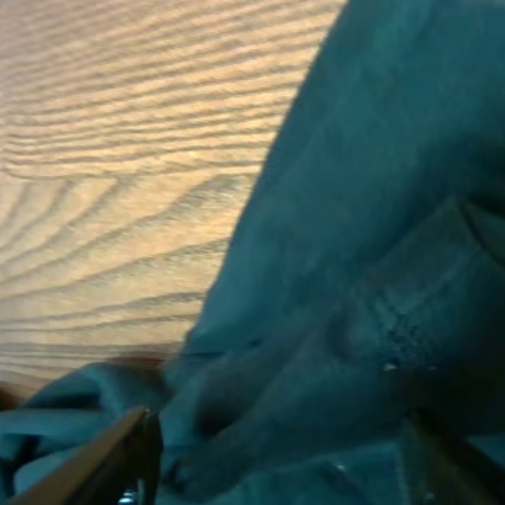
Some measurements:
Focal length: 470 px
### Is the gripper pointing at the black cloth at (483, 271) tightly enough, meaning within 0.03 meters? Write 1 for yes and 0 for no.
0

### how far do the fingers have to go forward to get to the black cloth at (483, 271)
0.006 meters

